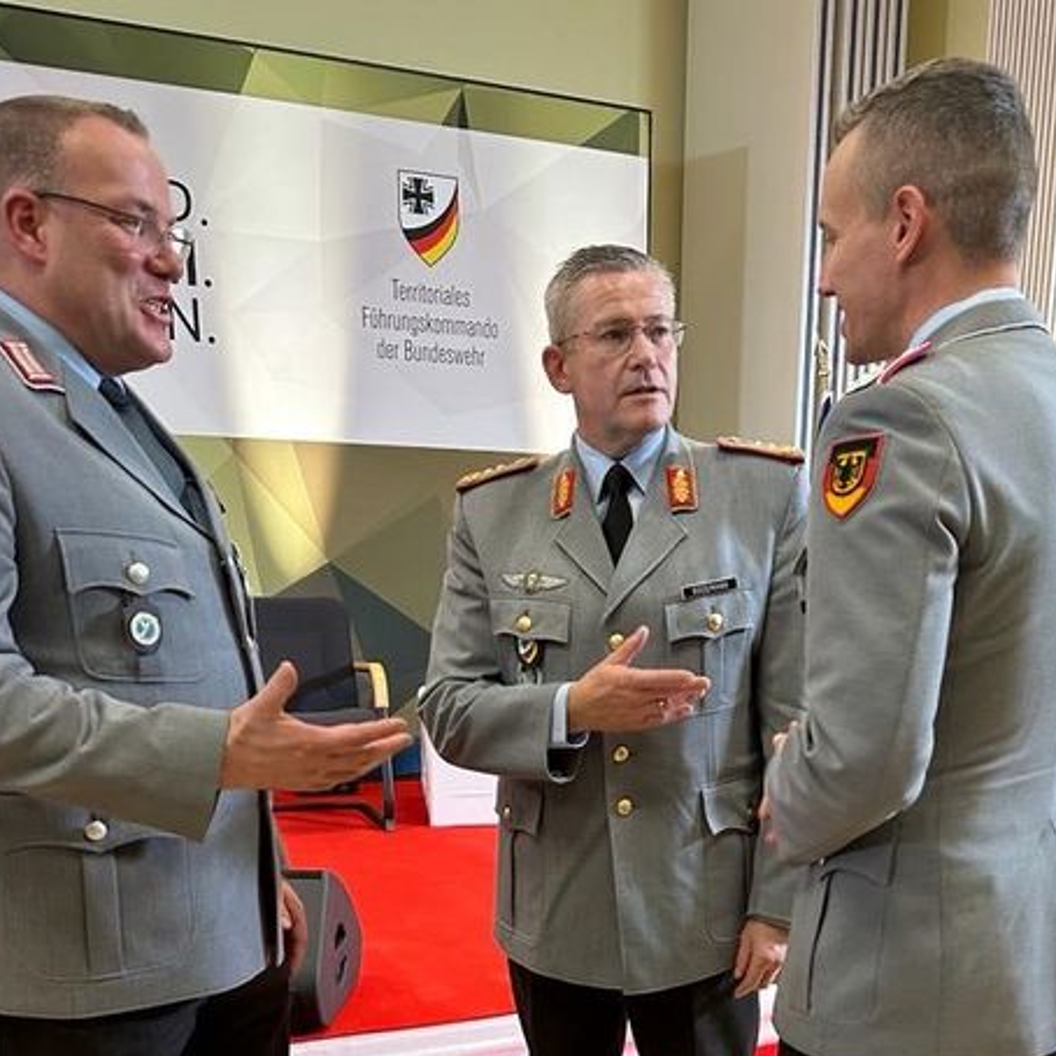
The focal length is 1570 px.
The eyeglasses at column 133, row 224 — how long is it (centimeters)? Round it. Spell it out.
Answer: Seventeen centimetres
